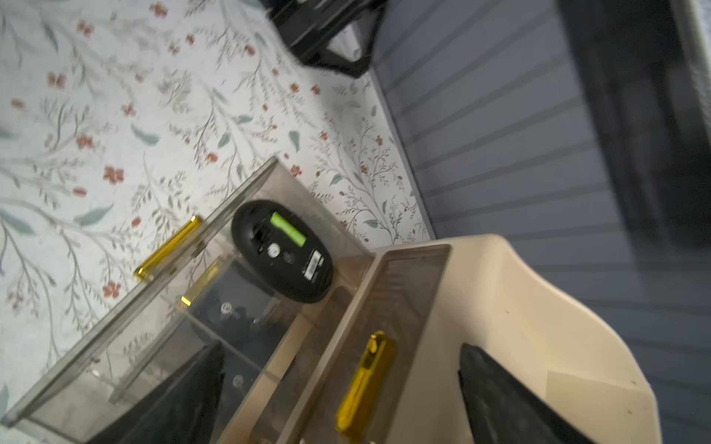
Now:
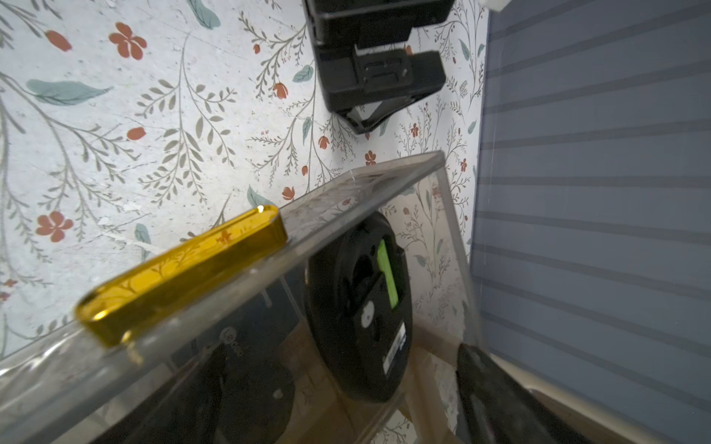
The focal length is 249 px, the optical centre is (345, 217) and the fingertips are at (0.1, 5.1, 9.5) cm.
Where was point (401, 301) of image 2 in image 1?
[307, 240]
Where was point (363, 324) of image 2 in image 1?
[271, 255]
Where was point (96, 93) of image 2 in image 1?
[107, 209]
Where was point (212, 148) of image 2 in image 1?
[182, 211]
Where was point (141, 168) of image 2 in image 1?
[146, 240]
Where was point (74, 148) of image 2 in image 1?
[107, 244]
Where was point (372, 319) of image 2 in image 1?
[279, 252]
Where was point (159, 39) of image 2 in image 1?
[129, 164]
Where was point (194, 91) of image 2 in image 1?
[160, 183]
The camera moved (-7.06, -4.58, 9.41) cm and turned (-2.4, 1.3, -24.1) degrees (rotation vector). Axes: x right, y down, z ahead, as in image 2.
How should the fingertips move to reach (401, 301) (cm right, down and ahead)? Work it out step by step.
Match in image 1: (307, 240)
Lens distortion: small
Corrected for the turn = (307, 240) rotated by (2.4, -1.3, 24.1) degrees = (297, 211)
Disparity in x = 297 − 401 = -104 px
Pixels from centre = 297 − 345 = -48 px
Depth = (focal length × move right − pixels from centre × move ahead) ÷ disparity = (249 × (-7.06) − (-48) × 9.41) ÷ (-104) = (-1757.94 − (-451.68)) ÷ (-104) = -1306.26 ÷ (-104) = 12.6 cm
Right of the camera ≈ 2.9 cm
Down from the camera ≈ 4.0 cm
From the fingertips = (right, down, depth) − fingertips = (2.9, 4.0, 12.6) − (0.1, 5.1, 9.5) = (2.8, -1.1, 3.1) cm
Is that point where the fingertips would close? no
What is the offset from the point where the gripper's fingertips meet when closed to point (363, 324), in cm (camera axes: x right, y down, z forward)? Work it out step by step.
Match in image 1: (271, 255)
Lens distortion: small
Corrected for the turn = (271, 255) rotated by (2.4, -1.3, 24.1) degrees = (258, 210)
Disparity in y = 210 − 324 = -114 px
Pixels from centre = 210 − 217 = -7 px
Depth = (focal length × move down − pixels from centre × move ahead) ÷ disparity = (249 × (-4.58) − (-7) × 9.41) ÷ (-114) = (-1140.42 − (-65.87)) ÷ (-114) = -1074.55 ÷ (-114) = 9.4 cm
Right of the camera ≈ 0.7 cm
Down from the camera ≈ 3.7 cm
From the fingertips = (right, down, depth) − fingertips = (0.7, 3.7, 9.4) − (0.1, 5.1, 9.5) = (0.6, -1.4, -0.1) cm
Is that point where the fingertips would close? maybe
